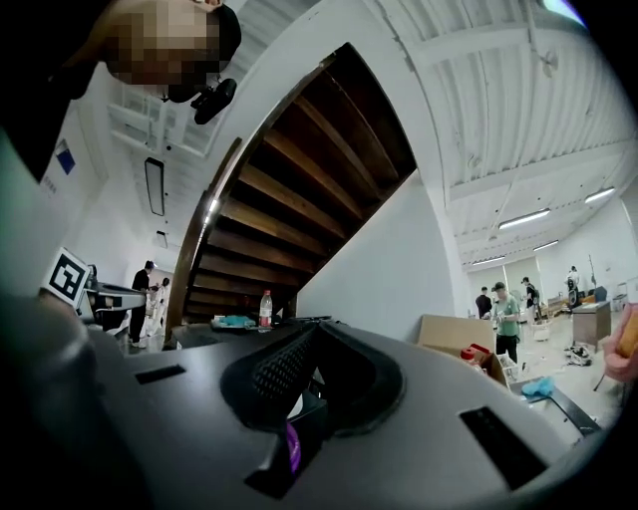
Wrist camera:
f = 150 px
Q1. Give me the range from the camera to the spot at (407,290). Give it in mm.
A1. 1149

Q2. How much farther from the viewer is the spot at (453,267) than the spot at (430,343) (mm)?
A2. 262

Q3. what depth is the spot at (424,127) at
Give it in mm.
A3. 764

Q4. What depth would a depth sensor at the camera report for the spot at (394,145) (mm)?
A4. 1113

